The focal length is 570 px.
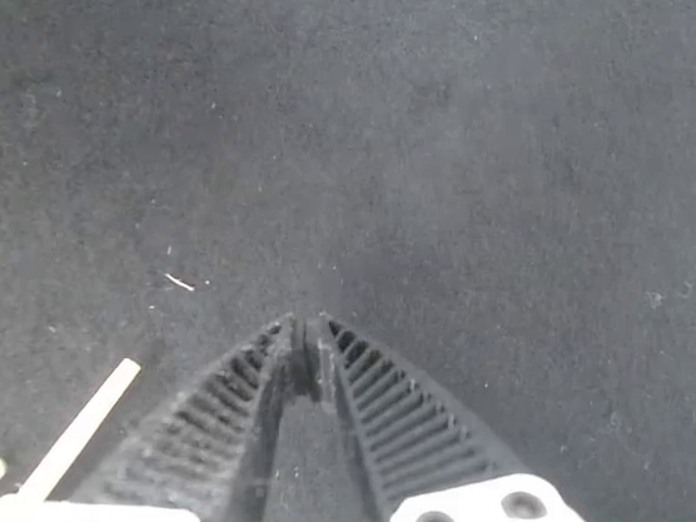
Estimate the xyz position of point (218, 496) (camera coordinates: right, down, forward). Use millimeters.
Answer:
(-19, 34, 83)

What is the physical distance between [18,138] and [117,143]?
25 mm

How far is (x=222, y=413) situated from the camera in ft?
0.33

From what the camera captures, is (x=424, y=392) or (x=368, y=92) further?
(x=368, y=92)

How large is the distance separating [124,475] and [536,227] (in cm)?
12.5

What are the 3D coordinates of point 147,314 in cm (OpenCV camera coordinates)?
(-5.2, 1.4, 14.9)

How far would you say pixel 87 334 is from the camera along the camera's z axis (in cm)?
14.7

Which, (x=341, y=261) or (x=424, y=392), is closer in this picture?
(x=424, y=392)

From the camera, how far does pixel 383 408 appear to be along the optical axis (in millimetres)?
102

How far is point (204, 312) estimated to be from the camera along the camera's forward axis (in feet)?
0.50

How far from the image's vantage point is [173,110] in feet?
0.51

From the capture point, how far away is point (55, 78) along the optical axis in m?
0.15

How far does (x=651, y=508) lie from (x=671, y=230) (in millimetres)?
81

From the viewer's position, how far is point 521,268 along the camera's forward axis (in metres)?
0.16

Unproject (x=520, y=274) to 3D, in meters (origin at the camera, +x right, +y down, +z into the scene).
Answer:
(0.050, 0.004, 0.163)

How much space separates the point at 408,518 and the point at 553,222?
11.2 cm

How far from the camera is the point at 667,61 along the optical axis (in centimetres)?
17.5

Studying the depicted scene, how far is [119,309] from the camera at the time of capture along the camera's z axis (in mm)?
149

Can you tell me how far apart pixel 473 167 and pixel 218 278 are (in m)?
0.08

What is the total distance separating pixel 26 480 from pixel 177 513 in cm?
8.8

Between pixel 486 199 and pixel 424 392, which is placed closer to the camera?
pixel 424 392
